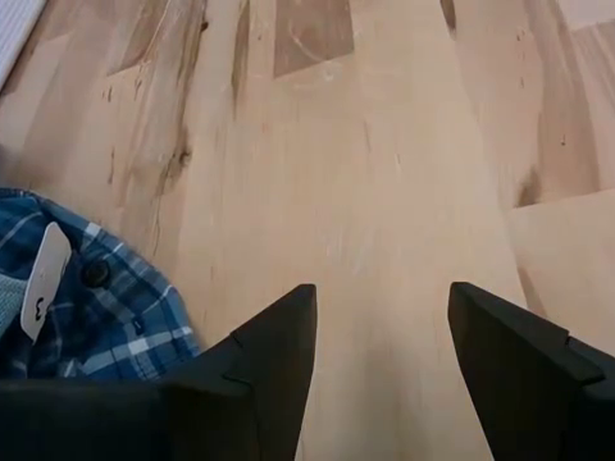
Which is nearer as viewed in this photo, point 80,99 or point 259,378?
point 259,378

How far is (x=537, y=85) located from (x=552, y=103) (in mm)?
11

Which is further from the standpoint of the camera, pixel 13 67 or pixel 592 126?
pixel 13 67

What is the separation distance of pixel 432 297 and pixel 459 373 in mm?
25

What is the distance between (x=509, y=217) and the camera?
135 mm

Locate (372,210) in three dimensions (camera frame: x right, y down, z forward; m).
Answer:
(0.025, -0.008, 0.157)

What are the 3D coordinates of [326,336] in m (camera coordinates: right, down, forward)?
(0.007, 0.036, 0.141)

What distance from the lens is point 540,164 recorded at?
0.139 meters

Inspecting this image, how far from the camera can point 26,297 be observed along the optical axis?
14.4 cm

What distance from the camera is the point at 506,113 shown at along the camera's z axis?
0.154m

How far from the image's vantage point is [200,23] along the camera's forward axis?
0.885 ft

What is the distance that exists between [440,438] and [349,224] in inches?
3.08

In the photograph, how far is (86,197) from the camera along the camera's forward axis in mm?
228

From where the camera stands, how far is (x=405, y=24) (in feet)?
0.647

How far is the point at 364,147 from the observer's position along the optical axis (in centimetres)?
17.2

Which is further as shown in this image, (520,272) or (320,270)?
(320,270)

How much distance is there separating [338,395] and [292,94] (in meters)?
0.142

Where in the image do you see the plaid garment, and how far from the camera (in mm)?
[101, 301], 174 mm
